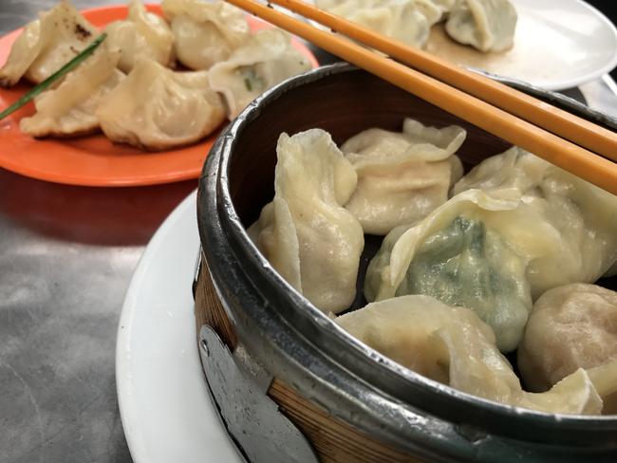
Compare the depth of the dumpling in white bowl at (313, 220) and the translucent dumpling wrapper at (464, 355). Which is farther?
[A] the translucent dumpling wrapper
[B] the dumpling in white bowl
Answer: [B]
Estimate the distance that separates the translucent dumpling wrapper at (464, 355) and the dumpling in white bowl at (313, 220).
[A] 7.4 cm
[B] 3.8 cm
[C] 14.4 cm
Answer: [A]
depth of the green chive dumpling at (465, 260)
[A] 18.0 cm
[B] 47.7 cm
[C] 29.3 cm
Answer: [C]
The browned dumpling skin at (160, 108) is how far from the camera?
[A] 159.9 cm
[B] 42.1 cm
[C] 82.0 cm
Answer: [B]
